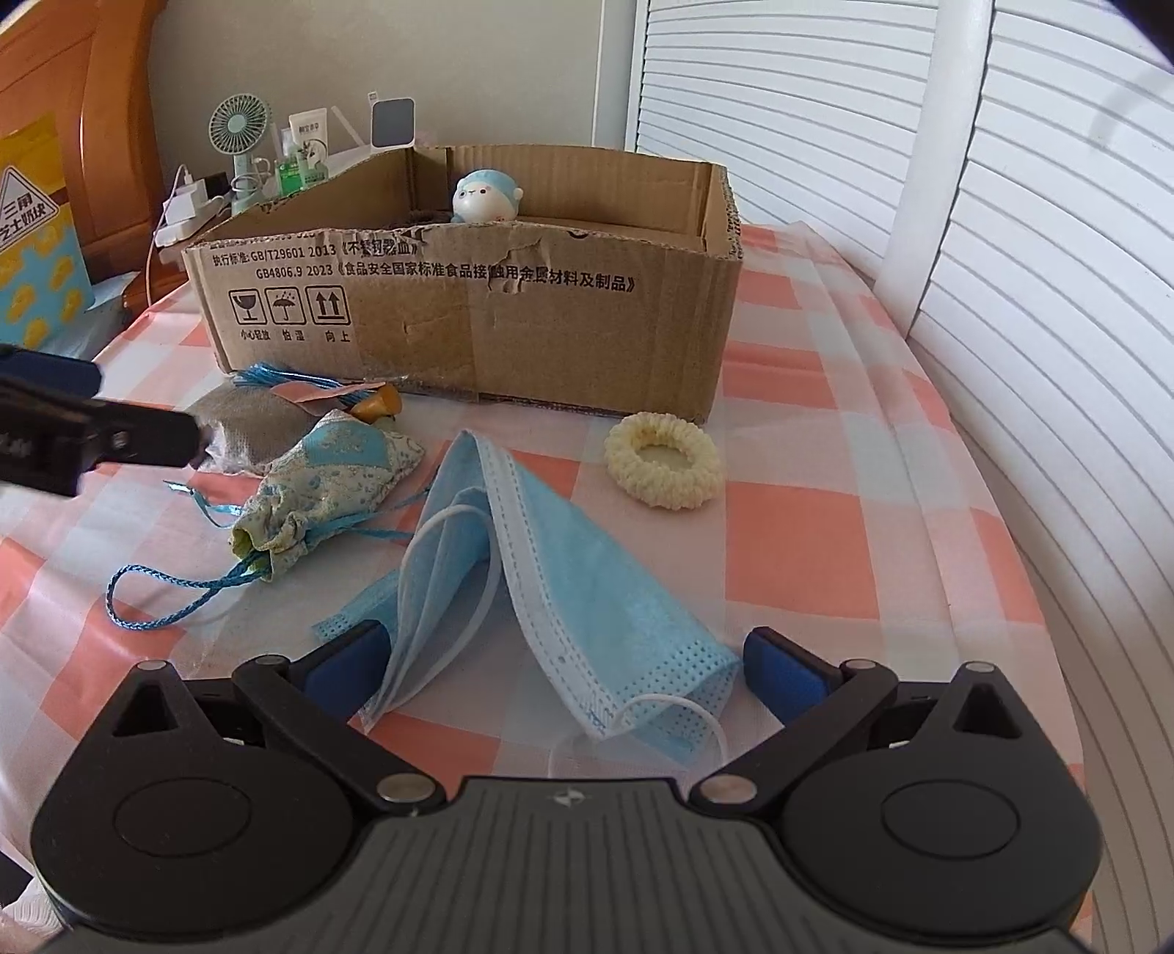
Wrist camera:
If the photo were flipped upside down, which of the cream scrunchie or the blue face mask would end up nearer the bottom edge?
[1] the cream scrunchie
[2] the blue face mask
1
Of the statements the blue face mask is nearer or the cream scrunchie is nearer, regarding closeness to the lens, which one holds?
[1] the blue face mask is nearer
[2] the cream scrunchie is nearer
1
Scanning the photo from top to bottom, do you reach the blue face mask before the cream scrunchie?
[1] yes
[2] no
2
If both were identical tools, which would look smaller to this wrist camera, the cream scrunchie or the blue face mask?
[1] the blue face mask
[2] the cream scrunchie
2
